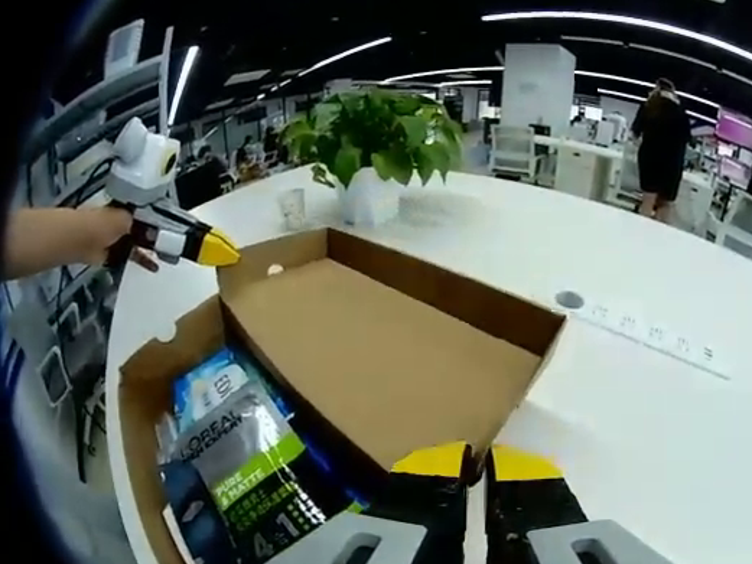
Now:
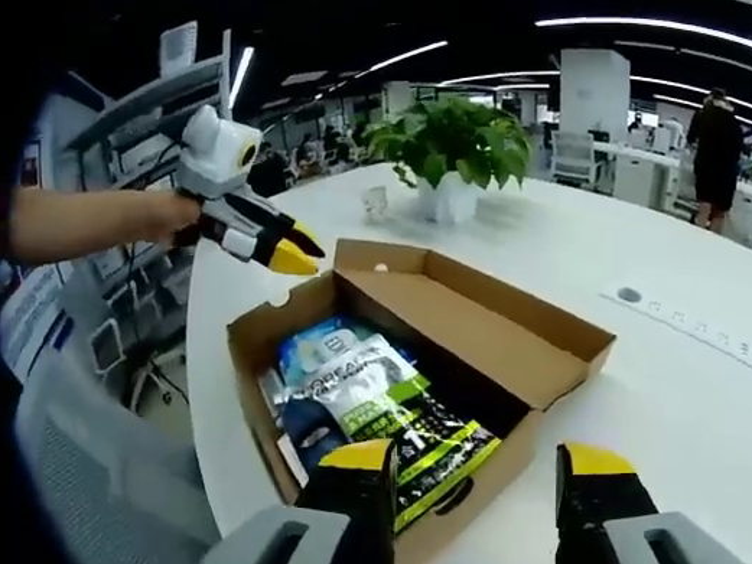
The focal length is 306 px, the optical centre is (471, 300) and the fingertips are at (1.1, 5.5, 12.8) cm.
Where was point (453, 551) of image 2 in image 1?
out of view
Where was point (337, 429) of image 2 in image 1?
[210, 503]
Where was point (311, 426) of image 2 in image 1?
[188, 497]
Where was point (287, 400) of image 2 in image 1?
[169, 461]
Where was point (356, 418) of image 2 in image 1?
[227, 492]
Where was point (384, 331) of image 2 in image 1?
[264, 370]
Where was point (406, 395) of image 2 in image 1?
[292, 455]
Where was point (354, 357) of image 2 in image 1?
[230, 408]
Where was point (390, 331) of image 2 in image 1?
[268, 371]
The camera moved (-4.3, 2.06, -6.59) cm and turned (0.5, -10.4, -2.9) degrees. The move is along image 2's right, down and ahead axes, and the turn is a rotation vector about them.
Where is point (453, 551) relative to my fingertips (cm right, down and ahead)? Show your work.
In image 1: out of view, so can't triangulate
Depth by eye ≈ 16.9 cm
Right of the camera ≈ -1.3 cm
Down from the camera ≈ 18.6 cm
Offset = (right, down, depth) − fingertips = (-1.3, 18.6, 16.9) − (1.1, 5.5, 12.8) = (-2.4, 13.1, 4.1) cm
Is that point where the fingertips would close? no
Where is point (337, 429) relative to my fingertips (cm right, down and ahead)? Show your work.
In image 1: (210, 503)
Lens distortion: too large to triangulate
Depth by eye ≈ 18.9 cm
Right of the camera ≈ -9.6 cm
Down from the camera ≈ 9.2 cm
Offset = (right, down, depth) − fingertips = (-9.6, 9.2, 18.9) − (1.1, 5.5, 12.8) = (-10.7, 3.7, 6.1) cm
Is that point where the fingertips would close? no
